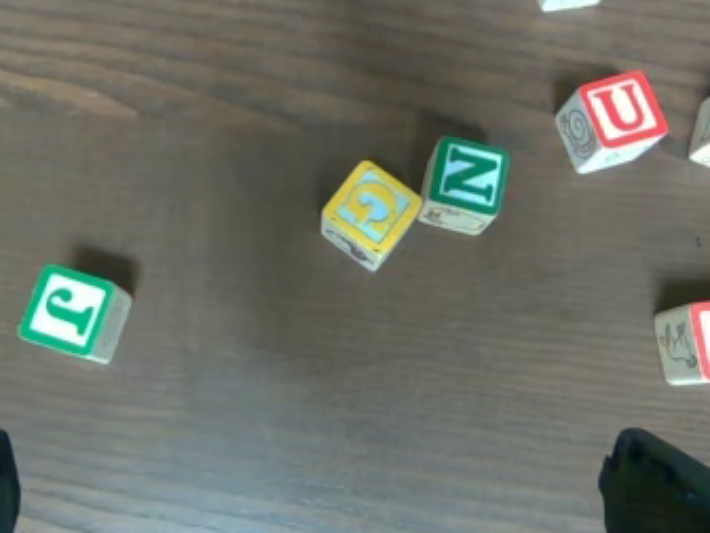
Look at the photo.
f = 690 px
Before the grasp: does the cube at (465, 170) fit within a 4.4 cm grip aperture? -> Yes
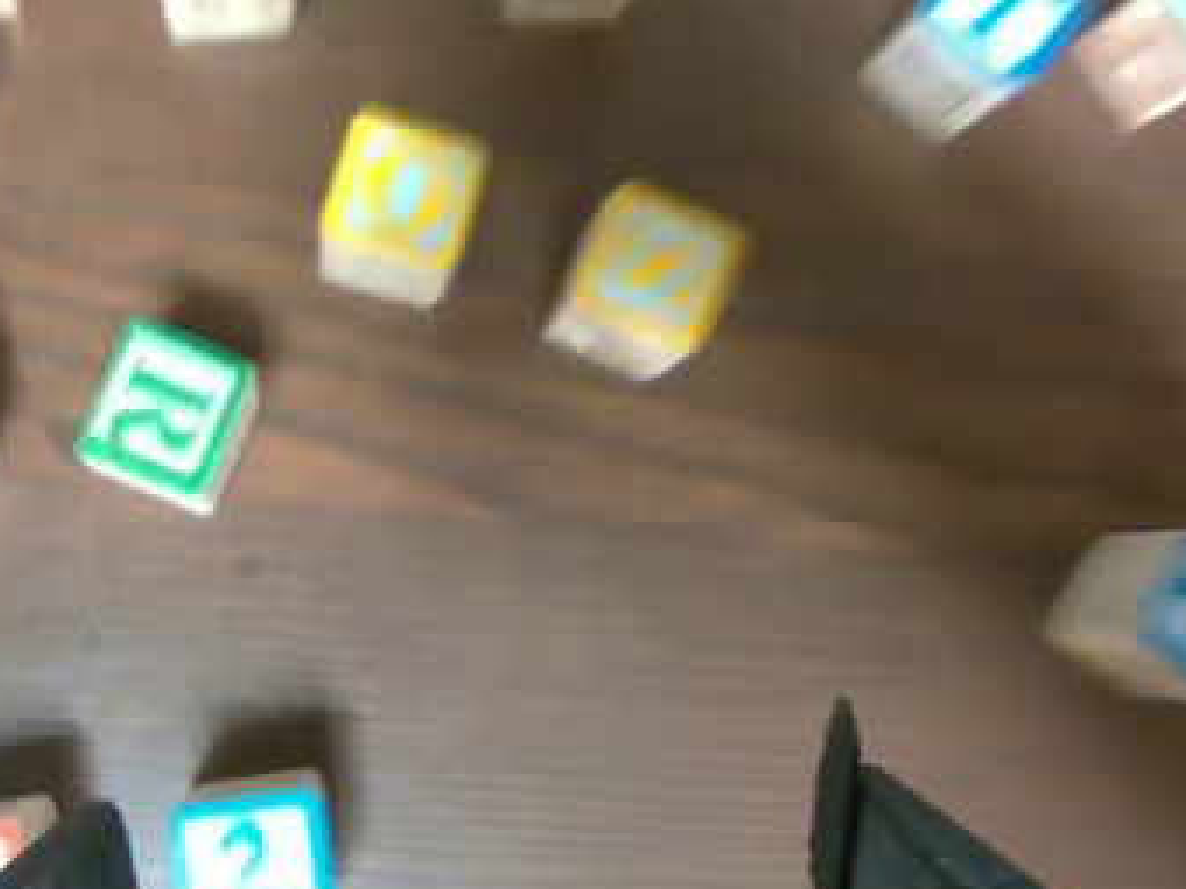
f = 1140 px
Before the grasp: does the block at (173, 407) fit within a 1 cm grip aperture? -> No
